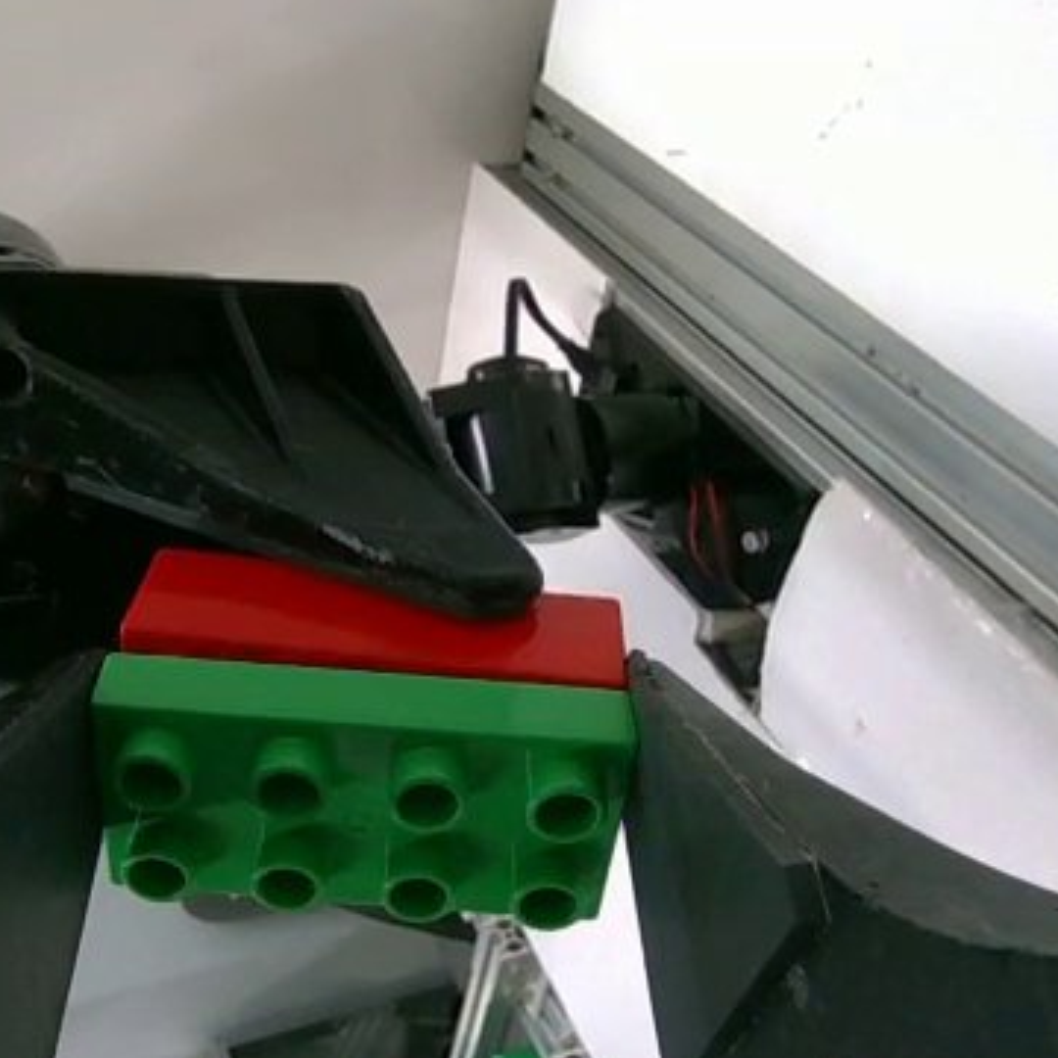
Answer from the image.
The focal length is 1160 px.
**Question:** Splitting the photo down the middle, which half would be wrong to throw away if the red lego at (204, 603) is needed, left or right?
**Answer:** Left.

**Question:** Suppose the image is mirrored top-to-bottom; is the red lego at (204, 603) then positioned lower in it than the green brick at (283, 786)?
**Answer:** Yes.

